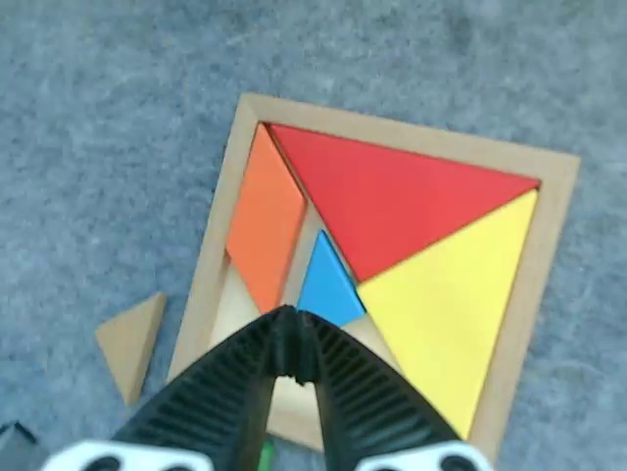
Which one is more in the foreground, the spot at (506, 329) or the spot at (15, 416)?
spot at (506, 329)
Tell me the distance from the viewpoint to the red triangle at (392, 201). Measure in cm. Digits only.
15.2
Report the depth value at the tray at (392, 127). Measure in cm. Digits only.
15.4
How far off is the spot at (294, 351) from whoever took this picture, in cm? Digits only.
11.4
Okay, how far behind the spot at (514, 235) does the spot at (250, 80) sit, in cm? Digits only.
3.2
